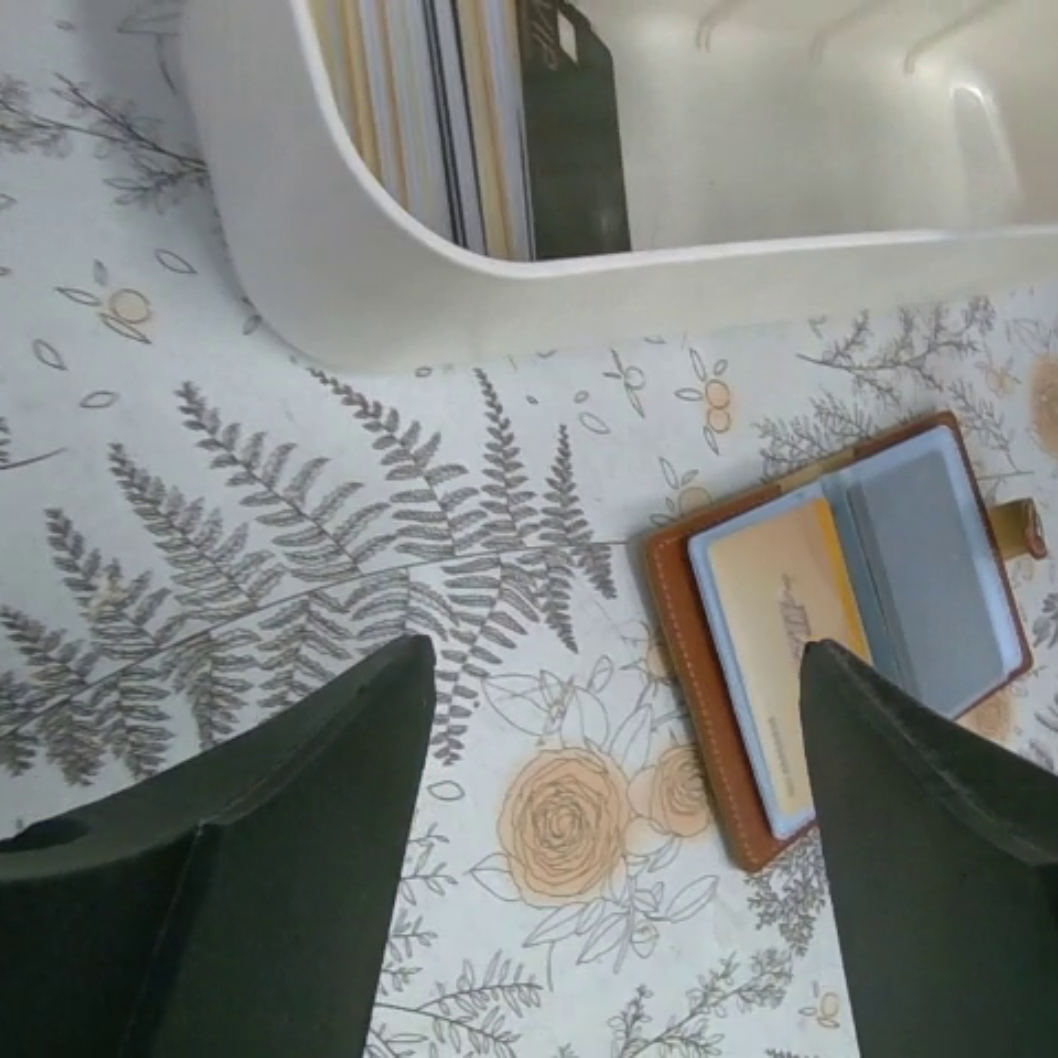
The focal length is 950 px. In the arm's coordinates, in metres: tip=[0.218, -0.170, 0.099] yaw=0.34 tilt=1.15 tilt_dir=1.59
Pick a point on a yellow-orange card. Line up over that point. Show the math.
Yellow-orange card: at (779, 620)
Going straight down, the gripper lands at: (398, 674)
Error right in the image ≈ 0.113 m
Error up in the image ≈ 0.019 m
Image right, in the arm's axes = (cos(yaw), sin(yaw)) = (cos(0.34), sin(0.34)) = (0.943, 0.333)
Image up, in the arm's axes = (-sin(yaw), cos(yaw)) = (-0.333, 0.943)
Move = error right × image right + error up × image up = 0.113 × (0.943, 0.333) + 0.019 × (-0.333, 0.943) = (0.100, 0.056) m
Target = tip + move = (0.218, -0.170) + (0.100, 0.056) = (0.318, -0.114) m
Length of the move = √(0.100² + 0.056²) = 0.115 m
Lined up before moving (within 0.02 m)? 0.115 ≥ 0.02, so no
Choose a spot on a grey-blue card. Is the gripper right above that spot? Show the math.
Grey-blue card: at (926, 578)
Going straight down, the gripper lands at: (398, 674)
Error right in the image ≈ 0.179 m
Error up in the image ≈ 0.035 m
Image right, in the arm's axes = (cos(yaw), sin(yaw)) = (cos(0.34), sin(0.34)) = (0.943, 0.333)
Image up, in the arm's axes = (-sin(yaw), cos(yaw)) = (-0.333, 0.943)
Move = error right × image right + error up × image up = 0.179 × (0.943, 0.333) + 0.035 × (-0.333, 0.943) = (0.157, 0.093) m
Target = tip + move = (0.218, -0.170) + (0.157, 0.093) = (0.375, -0.077) m
Length of the move = √(0.157² + 0.093²) = 0.182 m
Lined up (within 0.02 m)? 0.182 ≥ 0.02, so no
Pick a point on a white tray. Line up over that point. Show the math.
White tray: at (422, 287)
Going straight down, the gripper lands at: (398, 674)
Error right in the image ≈ -0.026 m, after correcting for the viewing angle (in raw pixels, the point is right of the landing spot)
Error up in the image ≈ 0.065 m
Image right, in the arm's axes = (cos(yaw), sin(yaw)) = (cos(0.34), sin(0.34)) = (0.943, 0.333)
Image up, in the arm's axes = (-sin(yaw), cos(yaw)) = (-0.333, 0.943)
Move = error right × image right + error up × image up = -0.026 × (0.943, 0.333) + 0.065 × (-0.333, 0.943) = (-0.046, 0.053) m
Target = tip + move = (0.218, -0.170) + (-0.046, 0.053) = (0.172, -0.117) m
Length of the move = √((-0.046)² + 0.053²) = 0.070 m
Lined up before moving (within 0.02 m)? 0.070 ≥ 0.02, so no
